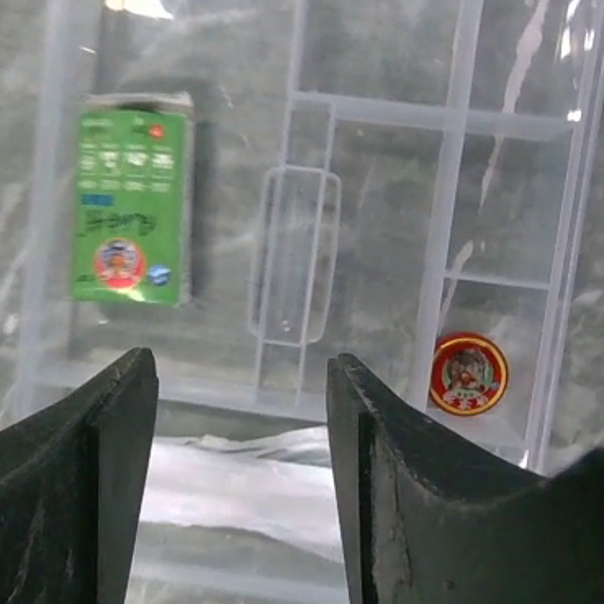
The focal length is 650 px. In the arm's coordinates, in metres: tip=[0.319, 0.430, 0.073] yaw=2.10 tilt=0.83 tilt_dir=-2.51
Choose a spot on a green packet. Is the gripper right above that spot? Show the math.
Green packet: at (131, 247)
Where the gripper would land: (277, 329)
Error right in the picture: about -0.040 m
Error up in the picture: about 0.026 m
Picture right, in the arm's axes = (cos(yaw), sin(yaw)) = (cos(2.10), sin(2.10)) = (-0.505, 0.863)
Picture up, in the arm's axes = (-sin(yaw), cos(yaw)) = (-0.863, -0.505)
Move = error right * picture right + error up * picture up = -0.040 * (-0.505, 0.863) + 0.026 * (-0.863, -0.505) = (-0.002, -0.048) m
Target = tip + move = (0.319, 0.430) + (-0.002, -0.048) = (0.317, 0.382) m
Distance to move = sqrt((-0.002)^2 + (-0.048)^2) = 0.048 m
Lined up (within 0.02 m)? 0.048 >= 0.02, so no
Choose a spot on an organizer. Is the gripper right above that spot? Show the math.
Organizer: at (390, 63)
Where the gripper would land: (277, 329)
Error right in the picture: about 0.036 m
Error up in the picture: about 0.085 m
Picture right, in the arm's axes = (cos(yaw), sin(yaw)) = (cos(2.10), sin(2.10)) = (-0.505, 0.863)
Picture up, in the arm's axes = (-sin(yaw), cos(yaw)) = (-0.863, -0.505)
Move = error right * picture right + error up * picture up = 0.036 * (-0.505, 0.863) + 0.085 * (-0.863, -0.505) = (-0.092, -0.012) m
Target = tip + move = (0.319, 0.430) + (-0.092, -0.012) = (0.227, 0.418) m
Distance to move = sqrt((-0.092)^2 + (-0.012)^2) = 0.093 m
Lined up (within 0.02 m)? 0.093 >= 0.02, so no
